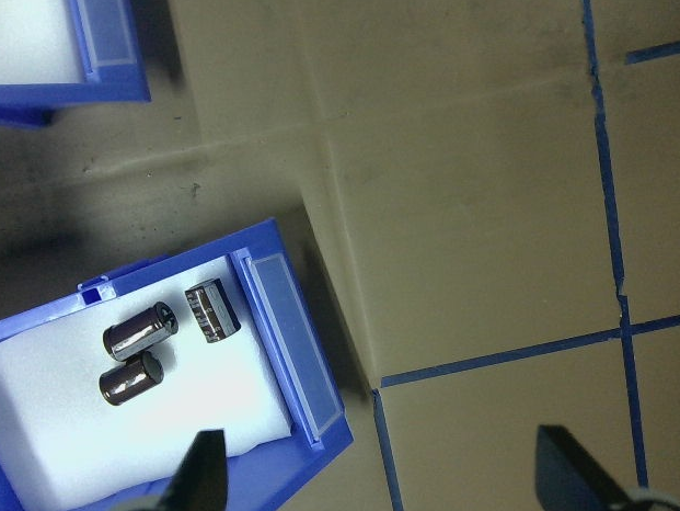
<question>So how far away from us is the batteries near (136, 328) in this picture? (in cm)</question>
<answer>About 38.1 cm</answer>
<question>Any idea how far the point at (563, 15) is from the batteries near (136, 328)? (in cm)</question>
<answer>About 41.6 cm</answer>
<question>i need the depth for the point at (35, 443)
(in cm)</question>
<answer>About 42.3 cm</answer>
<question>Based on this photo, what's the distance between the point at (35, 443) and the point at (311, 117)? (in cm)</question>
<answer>About 35.6 cm</answer>
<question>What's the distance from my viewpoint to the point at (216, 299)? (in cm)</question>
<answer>About 39.1 cm</answer>
